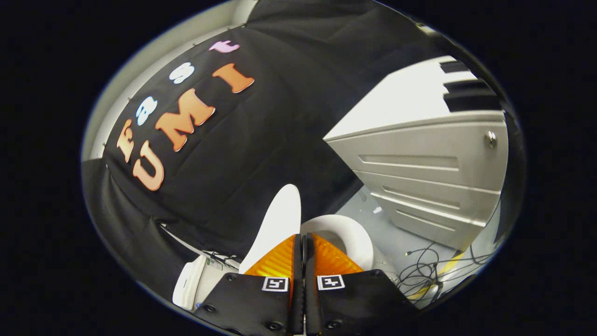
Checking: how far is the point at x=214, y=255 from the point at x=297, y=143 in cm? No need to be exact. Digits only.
145

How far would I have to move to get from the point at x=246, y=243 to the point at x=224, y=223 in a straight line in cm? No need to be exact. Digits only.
31

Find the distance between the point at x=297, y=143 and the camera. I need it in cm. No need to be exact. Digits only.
107

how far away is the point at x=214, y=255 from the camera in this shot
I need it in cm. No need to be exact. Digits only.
105

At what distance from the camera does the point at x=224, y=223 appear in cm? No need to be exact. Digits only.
102

